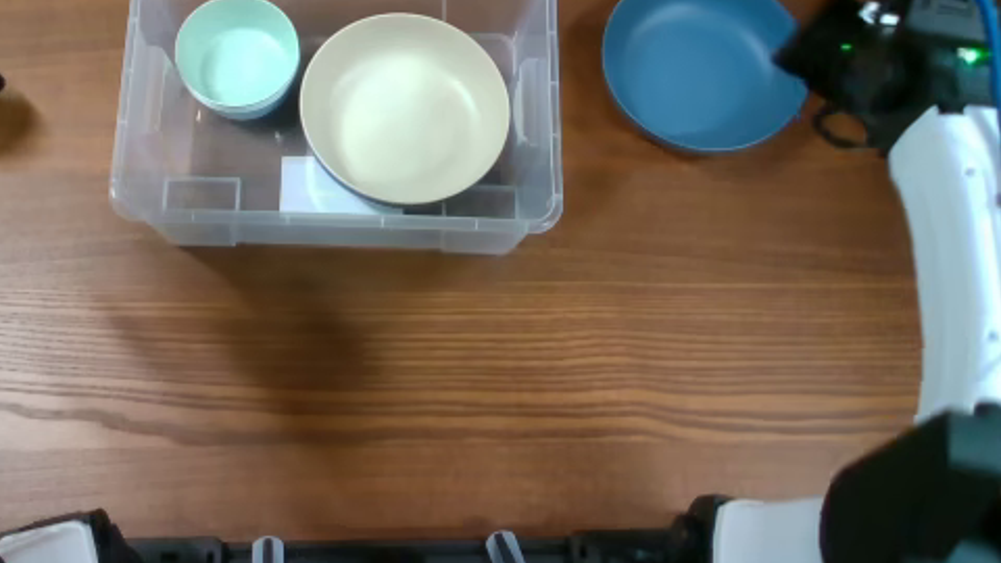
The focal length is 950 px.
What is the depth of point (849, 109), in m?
0.70
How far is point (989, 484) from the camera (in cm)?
40.3
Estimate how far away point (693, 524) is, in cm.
71.1
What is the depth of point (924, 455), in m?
0.42
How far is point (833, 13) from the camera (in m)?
0.68
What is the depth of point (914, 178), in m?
0.51
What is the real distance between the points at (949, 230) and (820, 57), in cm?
25.4
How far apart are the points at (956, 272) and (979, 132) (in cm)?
8.1
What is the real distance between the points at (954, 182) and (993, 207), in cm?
2.2
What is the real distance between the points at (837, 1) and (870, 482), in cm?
37.4
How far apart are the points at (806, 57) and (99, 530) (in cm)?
62.4
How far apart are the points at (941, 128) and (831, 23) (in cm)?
21.7
